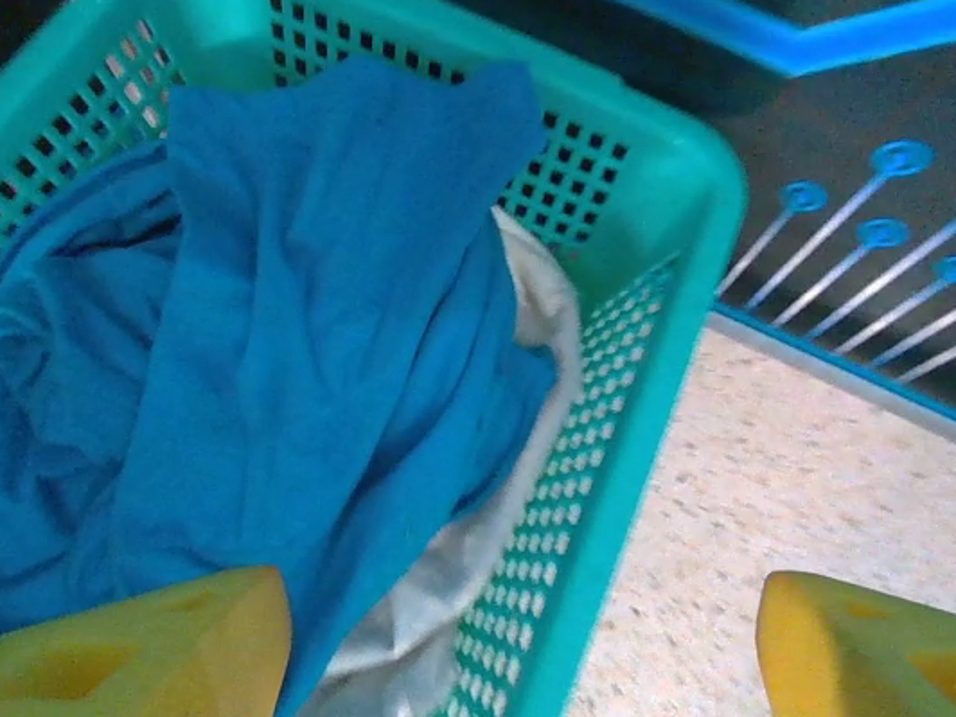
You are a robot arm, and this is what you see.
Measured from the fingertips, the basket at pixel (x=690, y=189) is 22.1 cm away.
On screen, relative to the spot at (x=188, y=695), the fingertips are higher.
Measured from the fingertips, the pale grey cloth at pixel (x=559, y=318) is 21.8 cm away.
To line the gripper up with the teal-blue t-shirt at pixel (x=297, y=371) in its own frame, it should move 7.6 cm to the left and 4.0 cm down.
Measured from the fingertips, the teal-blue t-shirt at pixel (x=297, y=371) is 16.2 cm away.
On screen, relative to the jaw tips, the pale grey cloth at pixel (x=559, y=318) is higher.
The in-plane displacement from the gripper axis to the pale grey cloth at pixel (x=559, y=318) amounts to 1.6 cm to the right and 5.4 cm down.
